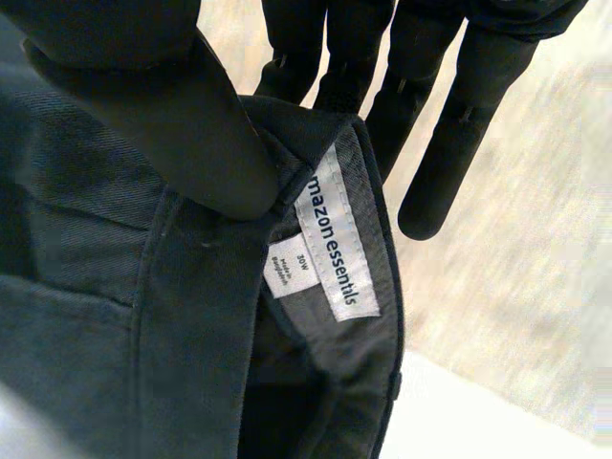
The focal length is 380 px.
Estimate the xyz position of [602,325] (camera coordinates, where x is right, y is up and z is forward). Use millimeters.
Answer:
(471, -156, 585)

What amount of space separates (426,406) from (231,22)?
0.837 m

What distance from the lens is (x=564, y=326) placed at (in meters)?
0.604

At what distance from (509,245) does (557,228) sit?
0.075 metres

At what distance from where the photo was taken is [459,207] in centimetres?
65.4

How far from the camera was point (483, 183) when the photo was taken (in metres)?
0.641

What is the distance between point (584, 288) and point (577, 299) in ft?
0.071

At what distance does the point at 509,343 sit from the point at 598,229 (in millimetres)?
230

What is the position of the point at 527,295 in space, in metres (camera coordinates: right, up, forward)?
(0.373, -0.116, 0.621)

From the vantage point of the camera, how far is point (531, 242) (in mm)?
617

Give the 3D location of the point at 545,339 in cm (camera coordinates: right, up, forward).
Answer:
(39.9, -18.7, 61.3)

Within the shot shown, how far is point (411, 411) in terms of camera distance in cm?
57.1

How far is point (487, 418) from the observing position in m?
0.633

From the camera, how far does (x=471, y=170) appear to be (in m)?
0.646

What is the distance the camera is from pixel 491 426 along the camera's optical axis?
2.013ft

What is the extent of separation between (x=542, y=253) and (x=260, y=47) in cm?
66.1

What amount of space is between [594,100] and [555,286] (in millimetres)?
299

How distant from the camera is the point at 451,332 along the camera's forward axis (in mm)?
664
